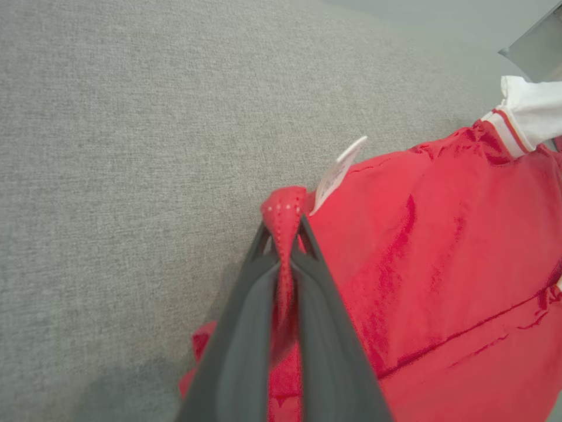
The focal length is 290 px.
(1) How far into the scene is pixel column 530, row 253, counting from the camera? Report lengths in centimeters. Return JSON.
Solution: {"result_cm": 24.1}
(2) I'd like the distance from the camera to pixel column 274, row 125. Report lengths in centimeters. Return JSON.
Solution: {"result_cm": 19.5}
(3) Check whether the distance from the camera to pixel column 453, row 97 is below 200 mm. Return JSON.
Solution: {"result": false}
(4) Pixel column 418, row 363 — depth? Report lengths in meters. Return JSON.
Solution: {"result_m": 0.165}
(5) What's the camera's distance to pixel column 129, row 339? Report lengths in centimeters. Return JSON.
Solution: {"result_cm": 12.2}
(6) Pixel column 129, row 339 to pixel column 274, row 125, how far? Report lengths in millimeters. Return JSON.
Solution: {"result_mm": 150}
